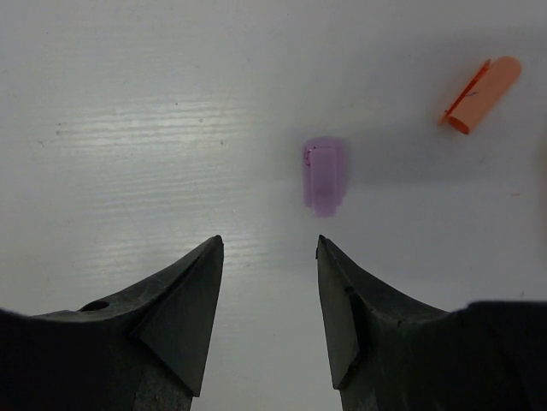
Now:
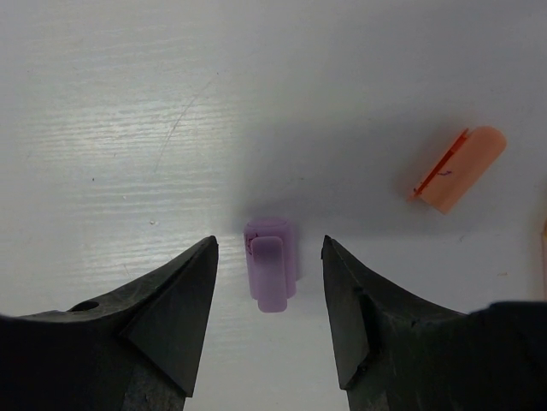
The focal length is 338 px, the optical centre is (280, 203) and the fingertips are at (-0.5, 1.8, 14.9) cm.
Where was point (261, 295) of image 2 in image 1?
[316, 200]
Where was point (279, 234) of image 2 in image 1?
[333, 147]
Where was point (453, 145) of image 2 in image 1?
[477, 75]
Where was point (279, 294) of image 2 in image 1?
[331, 199]
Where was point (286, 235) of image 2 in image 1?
[339, 148]
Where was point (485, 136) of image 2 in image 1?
[504, 65]
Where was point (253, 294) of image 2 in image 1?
[308, 200]
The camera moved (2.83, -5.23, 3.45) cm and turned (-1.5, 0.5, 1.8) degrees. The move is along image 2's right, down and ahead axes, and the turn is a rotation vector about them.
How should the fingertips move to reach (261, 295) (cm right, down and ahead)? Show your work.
Same point in image 1: (316, 200)
Lens distortion: small
With the camera's turn undone = (316, 200) rotated by (1.5, -0.5, -1.8) degrees = (313, 190)
Disparity in y = 190 - 295 = -105 px
Pixels from centre = 190 - 203 = -13 px
Depth = (focal length * move down - pixels from centre * move ahead) / disparity = (338 * (-5.23) - (-13) * 3.45) / (-105) = (-1767.74 - (-44.85)) / (-105) = -1722.89 / (-105) = 16.4 cm
Right of the camera = (x - centre x) * depth / focal length = (261 - 280) * 16.4 / 338 = -0.9 cm
Down from the camera = (y - centre y) * depth / focal length = (295 - 203) * 16.4 / 338 = 4.5 cm
From the fingertips = (right, down, depth) - fingertips = (-0.9, 4.5, 16.4) - (-0.5, 1.8, 14.9) = (-0.4, 2.7, 1.5) cm
Would the fingertips close on that exact spot? no
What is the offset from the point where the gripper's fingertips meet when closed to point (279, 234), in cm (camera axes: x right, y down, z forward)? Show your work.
Same point in image 1: (333, 147)
Lens distortion: small
With the camera's turn undone = (333, 147) rotated by (1.5, -0.5, -1.8) degrees = (328, 136)
Disparity in y = 136 - 234 = -98 px
Pixels from centre = 136 - 203 = -67 px
Depth = (focal length * move down - pixels from centre * move ahead) / disparity = (338 * (-5.23) - (-67) * 3.45) / (-98) = (-1767.74 - (-231.15)) / (-98) = -1536.59 / (-98) = 15.7 cm
Right of the camera = (x - centre x) * depth / focal length = (279 - 280) * 15.7 / 338 = 0.0 cm
Down from the camera = (y - centre y) * depth / focal length = (234 - 203) * 15.7 / 338 = 1.4 cm
From the fingertips = (right, down, depth) - fingertips = (0.0, 1.4, 15.7) - (-0.5, 1.8, 14.9) = (0.5, -0.4, 0.8) cm
Would the fingertips close on that exact spot? maybe
